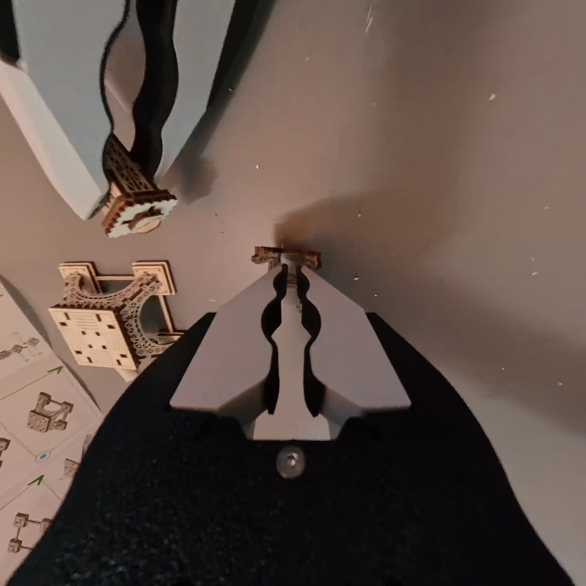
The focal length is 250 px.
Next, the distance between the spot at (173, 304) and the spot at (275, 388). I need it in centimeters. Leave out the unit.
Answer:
14.2
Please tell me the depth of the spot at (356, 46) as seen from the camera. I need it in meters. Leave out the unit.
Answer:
0.114
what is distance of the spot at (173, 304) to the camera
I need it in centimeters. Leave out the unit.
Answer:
18.9
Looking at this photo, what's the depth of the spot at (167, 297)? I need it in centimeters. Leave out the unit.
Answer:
18.7
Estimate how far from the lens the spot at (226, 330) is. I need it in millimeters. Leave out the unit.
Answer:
88
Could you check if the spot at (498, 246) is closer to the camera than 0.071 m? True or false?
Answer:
False
